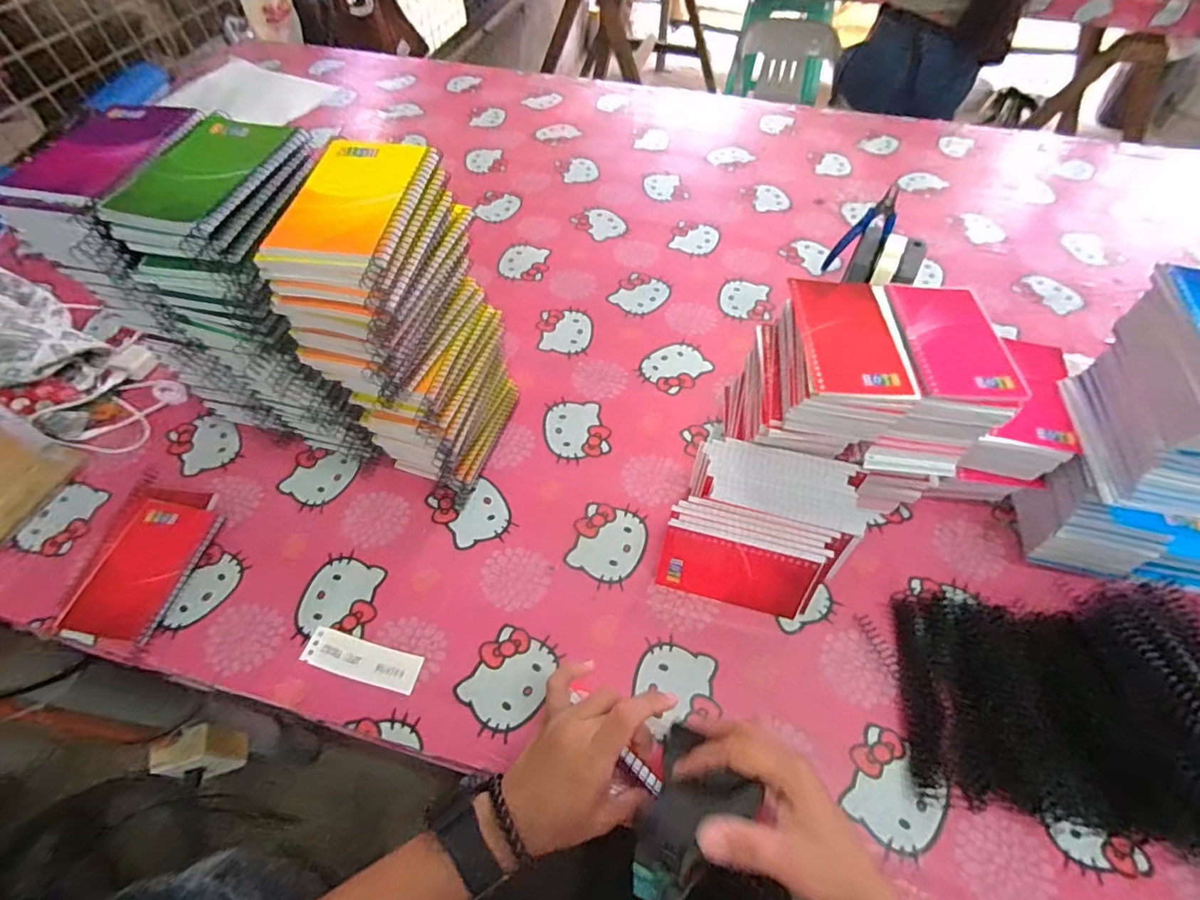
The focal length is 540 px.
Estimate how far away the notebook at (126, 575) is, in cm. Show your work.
Edges: (191, 492), (91, 642)
Real span ≈ 17.5 cm
Span in the image = sqrt((191 - 91)^2 + (642 - 492)^2) = 180 px
Depth = focal length * real span / span in the image = 540 * 17.5 / 180 = 52.5 cm
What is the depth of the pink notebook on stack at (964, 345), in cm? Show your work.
Edges: (884, 288), (1024, 401)
Real span ≈ 15.3 cm
Span in the image = sqrt((1024 - 884)^2 + (401 - 288)^2) = 180 px
Depth = focal length * real span / span in the image = 540 * 15.3 / 180 = 45.9 cm
